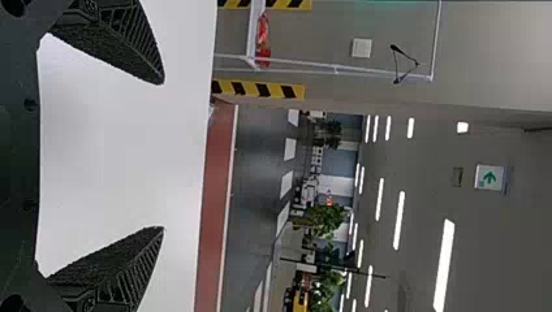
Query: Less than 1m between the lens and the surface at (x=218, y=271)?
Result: Nope.
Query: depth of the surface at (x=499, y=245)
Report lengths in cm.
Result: About 259.0cm.
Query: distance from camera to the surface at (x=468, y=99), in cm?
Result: About 177.9cm.
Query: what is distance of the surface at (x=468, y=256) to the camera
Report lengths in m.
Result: About 3.092m.
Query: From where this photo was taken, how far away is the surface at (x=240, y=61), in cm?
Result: About 201.7cm.
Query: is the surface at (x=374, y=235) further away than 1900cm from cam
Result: Nope.
